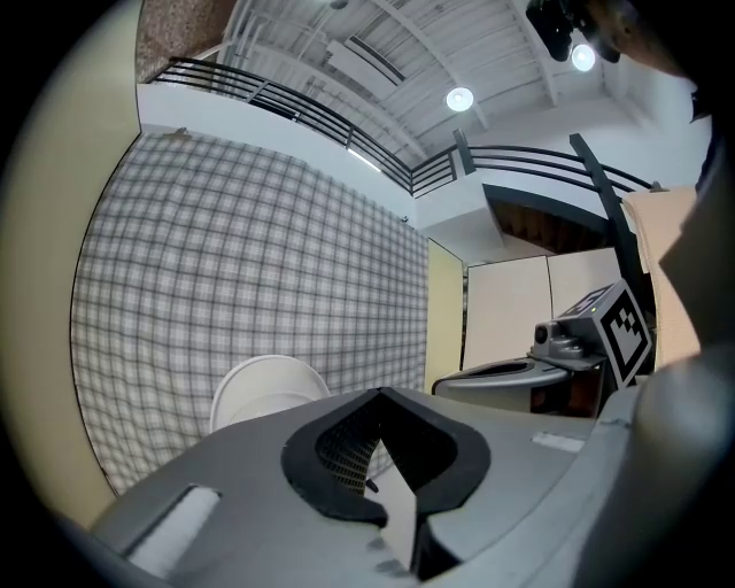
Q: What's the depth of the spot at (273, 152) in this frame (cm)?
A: ~58.9 cm.
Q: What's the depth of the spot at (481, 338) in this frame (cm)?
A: ~163.4 cm.
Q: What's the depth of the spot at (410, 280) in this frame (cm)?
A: ~113.4 cm.
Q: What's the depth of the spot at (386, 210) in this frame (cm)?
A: ~102.8 cm.
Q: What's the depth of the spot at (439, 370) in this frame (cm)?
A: ~131.9 cm.
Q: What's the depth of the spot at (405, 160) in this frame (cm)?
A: ~322.0 cm.
